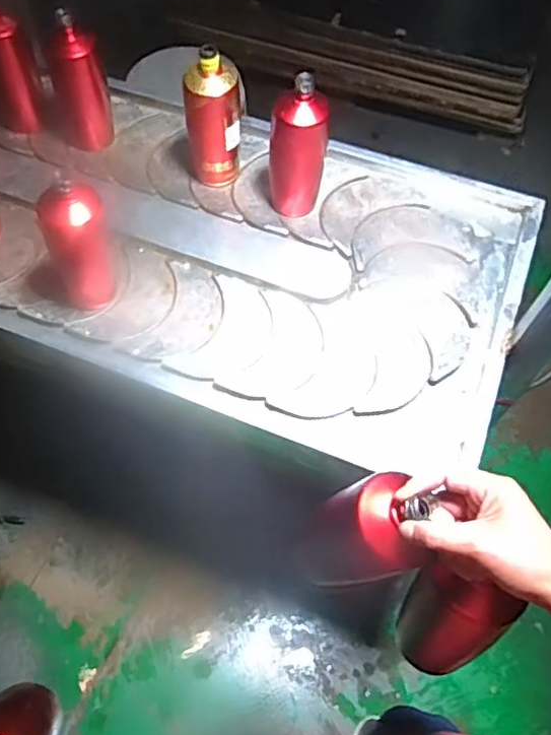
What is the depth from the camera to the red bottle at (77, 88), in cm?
100.5
